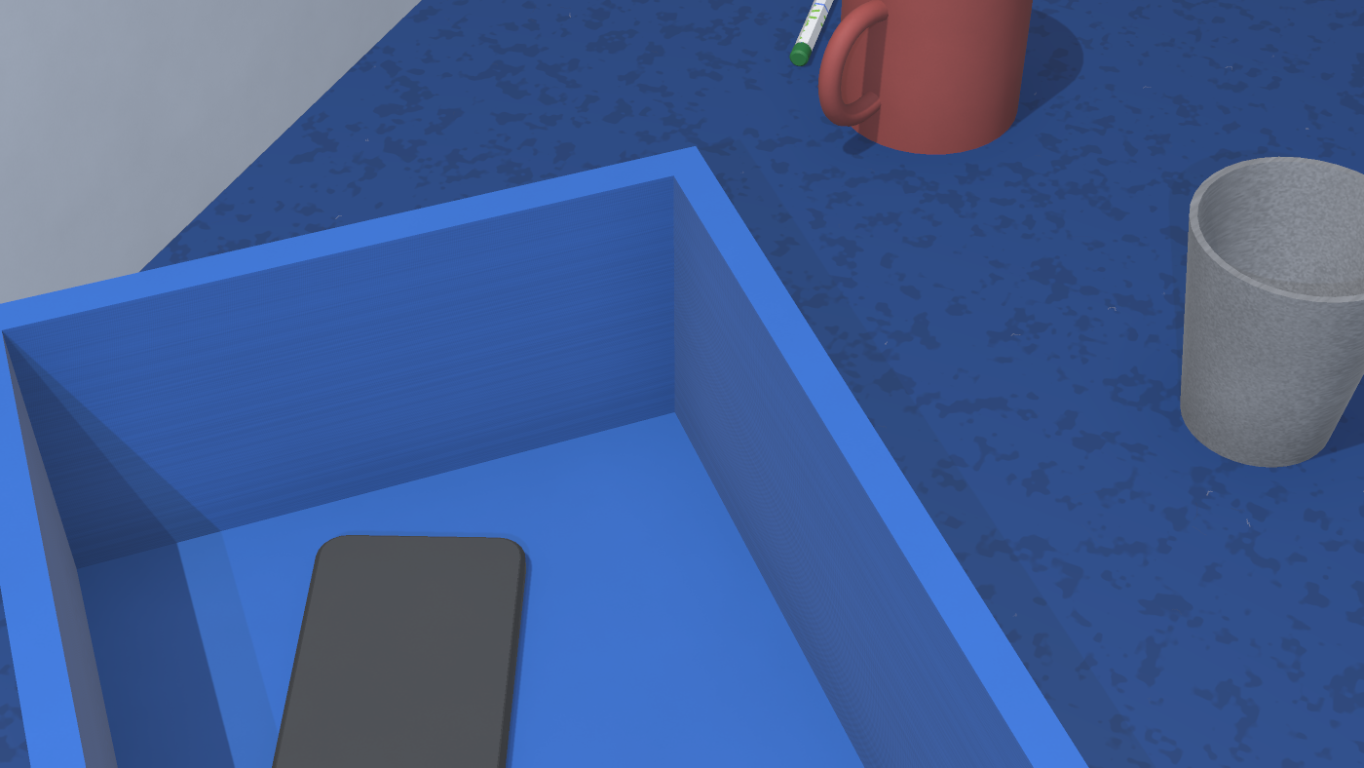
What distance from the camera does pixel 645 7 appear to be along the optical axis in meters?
1.01

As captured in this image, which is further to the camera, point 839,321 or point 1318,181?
point 839,321

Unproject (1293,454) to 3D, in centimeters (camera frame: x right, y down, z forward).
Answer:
(23.4, 2.7, 76.9)

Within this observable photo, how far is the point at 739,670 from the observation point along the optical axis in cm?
69.8

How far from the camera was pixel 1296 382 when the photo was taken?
2.406 feet

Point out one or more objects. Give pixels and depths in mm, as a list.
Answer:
- mug (926,71): 888 mm

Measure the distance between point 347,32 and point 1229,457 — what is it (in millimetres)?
563

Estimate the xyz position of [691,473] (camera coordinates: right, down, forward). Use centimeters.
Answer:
(0.4, 3.4, 76.7)

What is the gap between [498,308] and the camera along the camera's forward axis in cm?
72.3

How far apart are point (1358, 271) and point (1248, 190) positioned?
5.2cm

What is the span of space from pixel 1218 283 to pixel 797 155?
0.827 feet

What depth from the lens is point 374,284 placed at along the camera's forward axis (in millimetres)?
695

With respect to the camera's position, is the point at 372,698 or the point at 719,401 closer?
the point at 372,698

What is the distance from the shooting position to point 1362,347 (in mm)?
726

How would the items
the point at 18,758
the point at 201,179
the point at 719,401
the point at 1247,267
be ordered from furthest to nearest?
the point at 201,179 > the point at 1247,267 > the point at 719,401 > the point at 18,758

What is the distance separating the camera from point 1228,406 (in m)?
0.76

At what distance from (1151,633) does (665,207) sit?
0.23 m

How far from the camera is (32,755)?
20.86 inches
